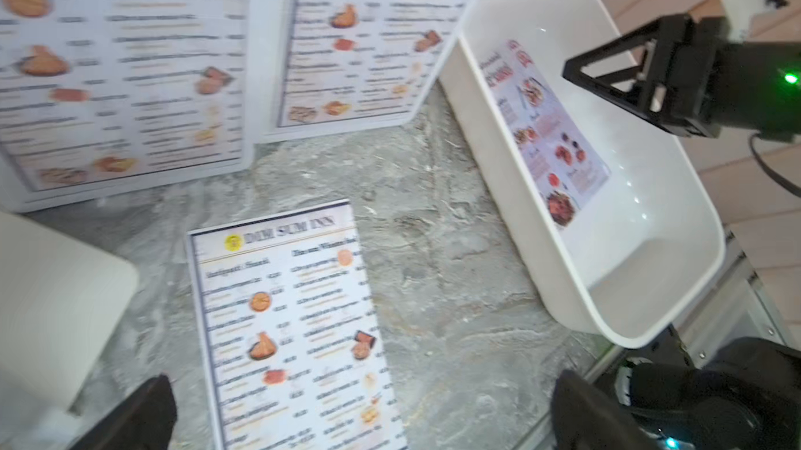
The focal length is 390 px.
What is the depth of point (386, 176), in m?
0.378
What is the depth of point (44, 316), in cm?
25.6
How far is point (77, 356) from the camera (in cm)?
25.7
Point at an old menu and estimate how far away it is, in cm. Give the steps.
Pixel: (307, 419)
Edge pixels: (207, 378), (381, 343)
Span in pixels = sqrt((381 - 207)^2 + (378 - 343)^2) = 177 px
Actual span: about 13.7 cm
Depth = focal length * actual span / span in pixels = 390 * 13.7 / 177 = 30.2 cm
